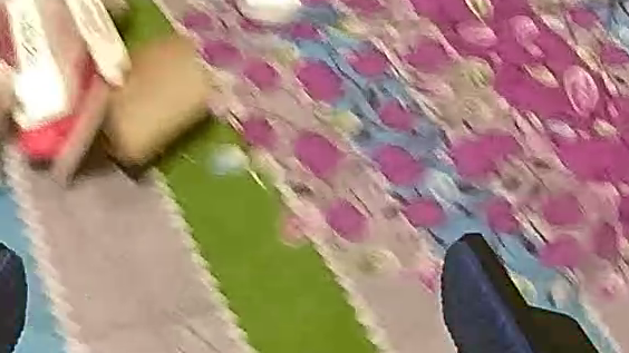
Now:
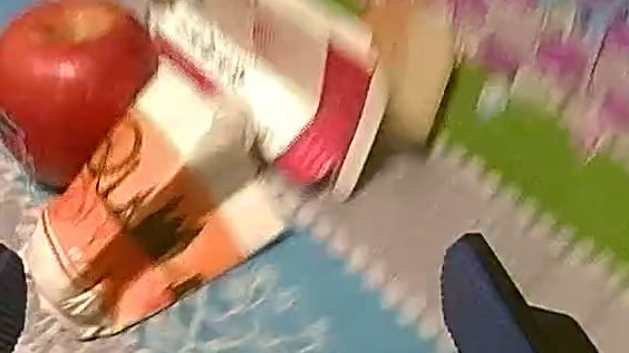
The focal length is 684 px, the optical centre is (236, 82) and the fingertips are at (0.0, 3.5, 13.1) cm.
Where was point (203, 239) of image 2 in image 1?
out of view
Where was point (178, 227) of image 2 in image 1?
out of view
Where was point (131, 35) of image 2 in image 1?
out of view
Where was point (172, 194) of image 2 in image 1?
out of view
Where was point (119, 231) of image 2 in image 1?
out of view
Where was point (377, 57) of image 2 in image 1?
[129, 81]
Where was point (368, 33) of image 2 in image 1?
[126, 59]
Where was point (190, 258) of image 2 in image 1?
out of view
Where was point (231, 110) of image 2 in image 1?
out of view
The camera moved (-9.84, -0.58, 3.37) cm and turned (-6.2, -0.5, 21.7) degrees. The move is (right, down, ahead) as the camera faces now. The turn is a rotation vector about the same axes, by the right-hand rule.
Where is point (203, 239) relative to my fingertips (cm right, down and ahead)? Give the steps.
Same point in image 1: out of view, so can't triangulate
Estimated depth ~ 23.6 cm
Right of the camera = (x - centre x) * depth / focal length = (203 - 236) * 23.6 / 684 = -1.1 cm
Down from the camera = (y - centre y) * depth / focal length = (239 - 82) * 23.6 / 684 = 5.4 cm
From the fingertips = (right, down, depth) - fingertips = (-1.1, 5.4, 23.6) - (0.0, 3.5, 13.1) = (-1.1, 1.9, 10.5) cm
If I closed now, would that point be between the fingertips? no
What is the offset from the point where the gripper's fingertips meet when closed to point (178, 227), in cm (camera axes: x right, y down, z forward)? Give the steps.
Same point in image 1: out of view, so can't triangulate
Estimated depth ~ 23.0 cm
Right of the camera = (x - centre x) * depth / focal length = (178 - 236) * 23.0 / 684 = -2.0 cm
Down from the camera = (y - centre y) * depth / focal length = (227 - 82) * 23.0 / 684 = 4.9 cm
From the fingertips = (right, down, depth) - fingertips = (-2.0, 4.9, 23.0) - (0.0, 3.5, 13.1) = (-2.0, 1.4, 9.9) cm
If I closed now, would that point be between the fingertips? no
